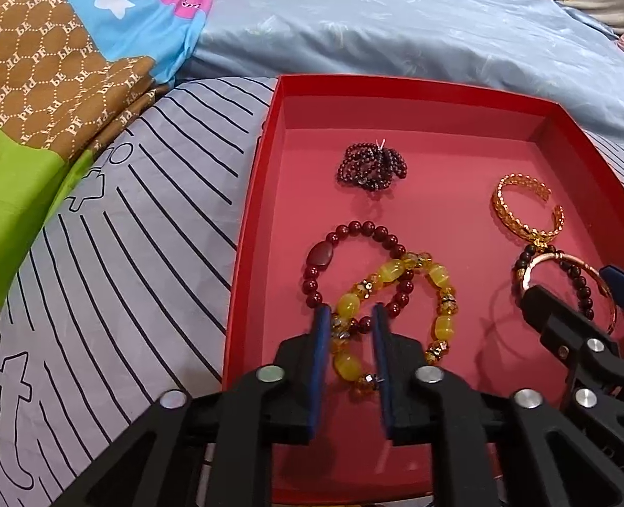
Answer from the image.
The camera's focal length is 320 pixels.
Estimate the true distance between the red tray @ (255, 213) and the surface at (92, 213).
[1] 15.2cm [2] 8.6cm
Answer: 1
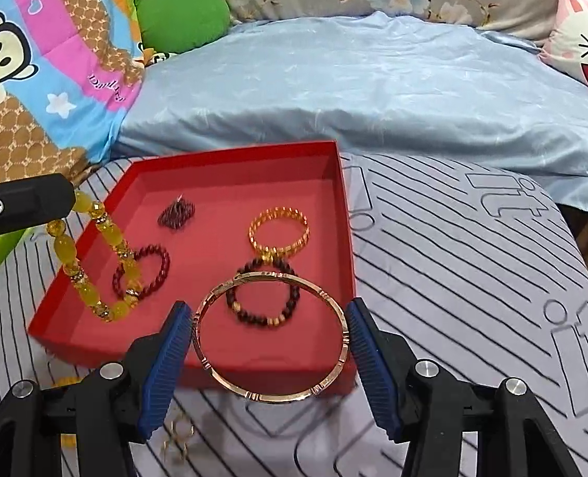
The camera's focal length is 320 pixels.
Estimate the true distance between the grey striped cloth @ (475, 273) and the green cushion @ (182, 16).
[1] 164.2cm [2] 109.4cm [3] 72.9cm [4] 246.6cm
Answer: 2
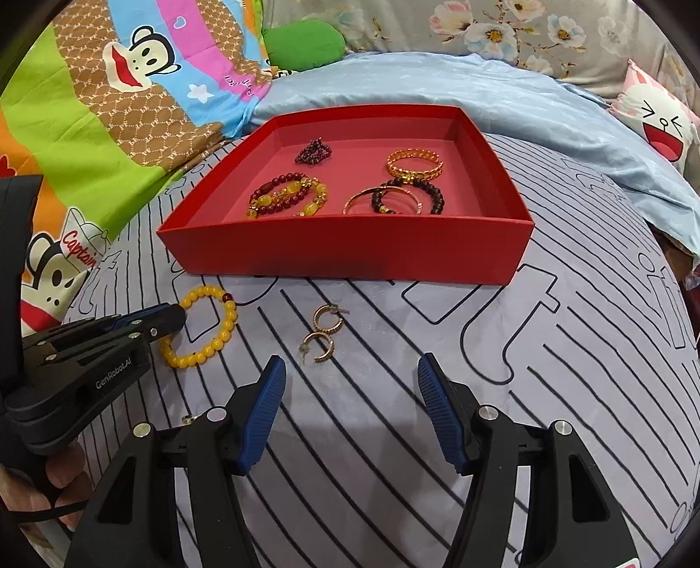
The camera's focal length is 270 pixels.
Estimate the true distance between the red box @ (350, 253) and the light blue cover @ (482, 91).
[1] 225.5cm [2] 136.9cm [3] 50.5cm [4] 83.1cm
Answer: 3
